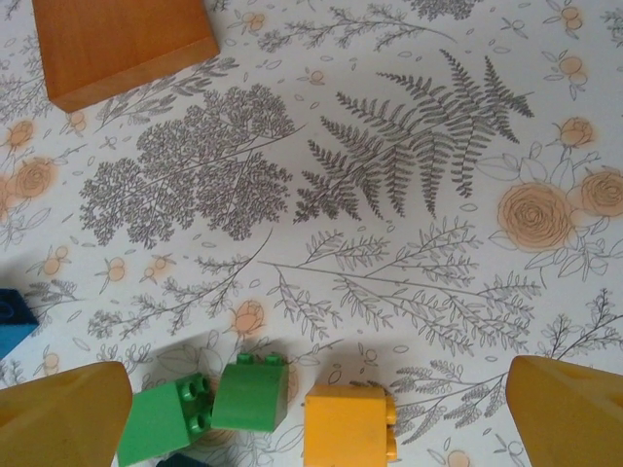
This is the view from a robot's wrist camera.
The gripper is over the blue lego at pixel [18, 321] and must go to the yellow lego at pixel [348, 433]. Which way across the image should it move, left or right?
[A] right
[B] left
[A] right
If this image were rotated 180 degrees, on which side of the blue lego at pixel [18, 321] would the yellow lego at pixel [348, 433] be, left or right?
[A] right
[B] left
[B] left
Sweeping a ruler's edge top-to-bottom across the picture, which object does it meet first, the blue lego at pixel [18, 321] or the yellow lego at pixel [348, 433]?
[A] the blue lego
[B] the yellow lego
[A] the blue lego
